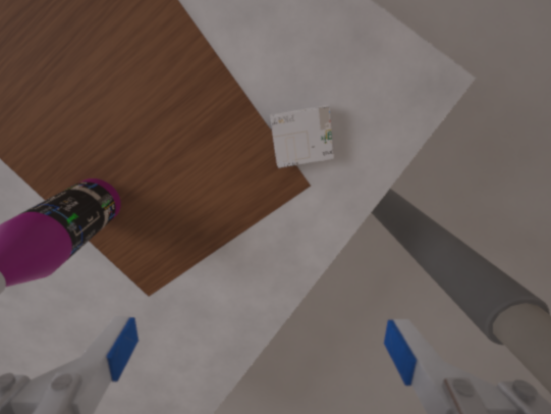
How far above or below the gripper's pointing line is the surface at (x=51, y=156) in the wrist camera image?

Offset is 1.2 cm up.

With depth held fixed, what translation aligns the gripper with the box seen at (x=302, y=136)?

Shift 4.6 cm to the right and 3.9 cm up.

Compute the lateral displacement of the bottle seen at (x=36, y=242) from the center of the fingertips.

Best guess: 18.6 cm to the left.

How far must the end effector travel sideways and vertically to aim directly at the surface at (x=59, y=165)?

Move 24.6 cm to the left and 0.1 cm up.

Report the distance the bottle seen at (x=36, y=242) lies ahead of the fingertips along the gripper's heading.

I'd say 13.6 cm.

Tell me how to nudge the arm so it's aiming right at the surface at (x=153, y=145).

Shift 12.8 cm to the left and 2.5 cm up.

